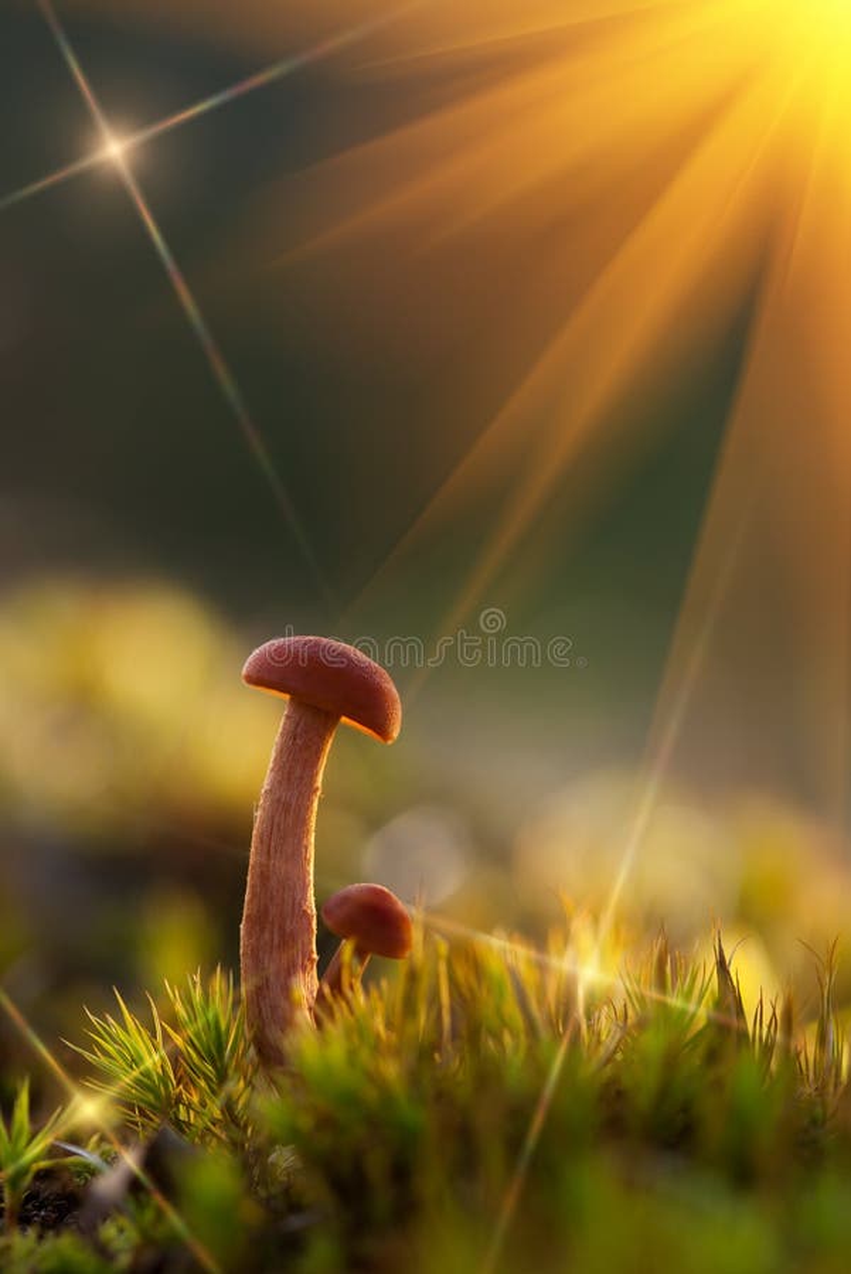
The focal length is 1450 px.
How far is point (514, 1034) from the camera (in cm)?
14.4
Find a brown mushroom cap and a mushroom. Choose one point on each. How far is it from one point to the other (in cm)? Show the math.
Brown mushroom cap: at (329, 681), depth ≈ 17.1 cm
Mushroom: at (292, 820), depth ≈ 17.4 cm
Difference in the image plane ≈ 1.7 cm
Depth difference = 17.4 - 17.1 = 0.3 cm
Straight-line distance = sqrt(difference in the image plane^2 + depth difference^2) = sqrt(1.7^2 + 0.3^2) = 1.7 cm
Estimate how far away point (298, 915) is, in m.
0.173
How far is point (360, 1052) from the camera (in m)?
0.139
